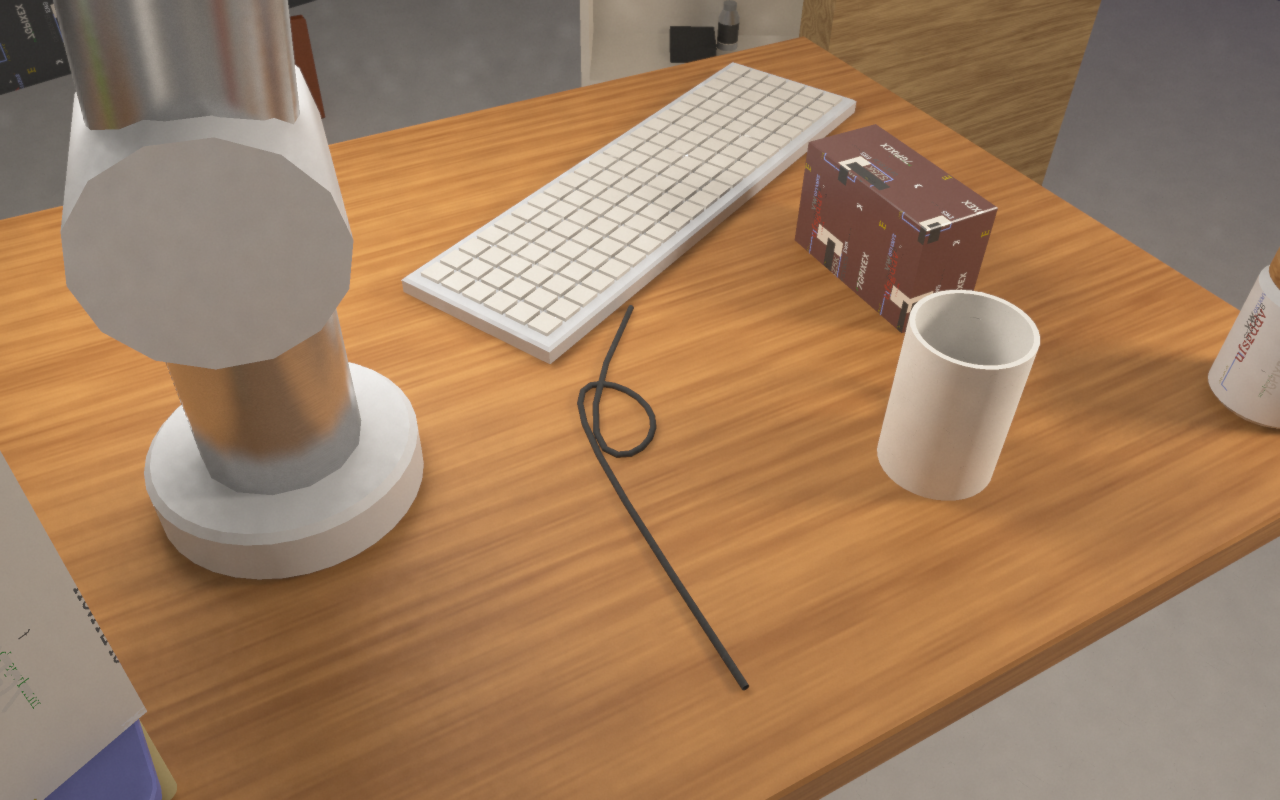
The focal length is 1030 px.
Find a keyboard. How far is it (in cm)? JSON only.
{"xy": [626, 211], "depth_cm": 77.0}
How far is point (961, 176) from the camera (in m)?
0.851
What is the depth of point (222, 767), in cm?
45.8
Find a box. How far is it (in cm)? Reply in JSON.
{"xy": [890, 221], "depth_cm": 66.8}
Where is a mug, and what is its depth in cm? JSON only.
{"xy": [953, 397], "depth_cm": 53.5}
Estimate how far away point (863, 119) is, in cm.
92.1
